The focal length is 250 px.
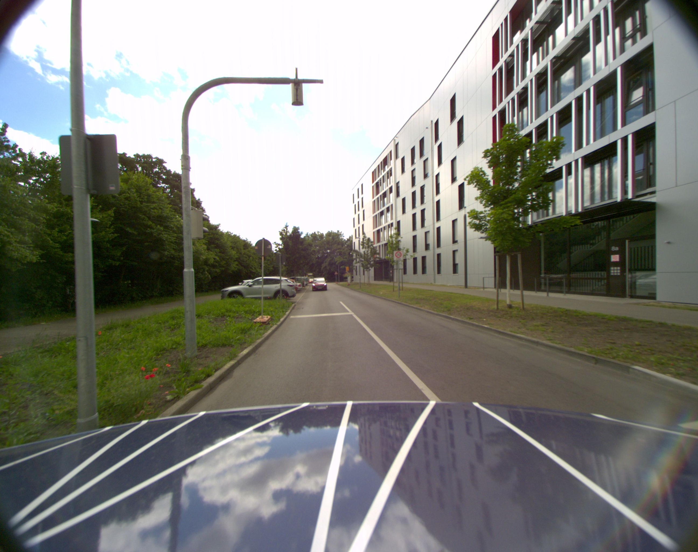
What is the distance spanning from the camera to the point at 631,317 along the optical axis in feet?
22.0

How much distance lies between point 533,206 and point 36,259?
1628 cm

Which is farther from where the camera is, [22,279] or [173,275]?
[173,275]

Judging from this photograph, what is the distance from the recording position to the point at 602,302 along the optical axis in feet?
31.4

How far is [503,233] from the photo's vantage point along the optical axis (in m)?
7.64

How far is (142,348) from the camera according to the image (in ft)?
16.0

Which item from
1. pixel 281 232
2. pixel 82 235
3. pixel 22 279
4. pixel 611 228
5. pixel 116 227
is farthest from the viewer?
pixel 281 232

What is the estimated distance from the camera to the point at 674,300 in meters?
8.08

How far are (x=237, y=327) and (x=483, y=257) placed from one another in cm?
1726

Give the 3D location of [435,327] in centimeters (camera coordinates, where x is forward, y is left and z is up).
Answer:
(761, -265, -152)

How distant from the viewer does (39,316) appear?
388 inches

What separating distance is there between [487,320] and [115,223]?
64.0 ft

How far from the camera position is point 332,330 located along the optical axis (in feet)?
25.7

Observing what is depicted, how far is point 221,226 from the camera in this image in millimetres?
26459

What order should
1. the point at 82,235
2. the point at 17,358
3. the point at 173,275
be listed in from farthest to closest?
the point at 173,275, the point at 82,235, the point at 17,358

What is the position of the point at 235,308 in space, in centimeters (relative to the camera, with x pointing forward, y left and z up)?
(1121, 526, -136)

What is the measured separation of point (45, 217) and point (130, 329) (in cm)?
664

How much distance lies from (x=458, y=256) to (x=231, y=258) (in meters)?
23.7

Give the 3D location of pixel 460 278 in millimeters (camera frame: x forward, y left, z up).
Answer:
(21803, -9779, 43)

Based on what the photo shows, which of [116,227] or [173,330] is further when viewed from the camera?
[116,227]

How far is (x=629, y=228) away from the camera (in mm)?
11038

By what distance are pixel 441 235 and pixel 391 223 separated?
14891mm
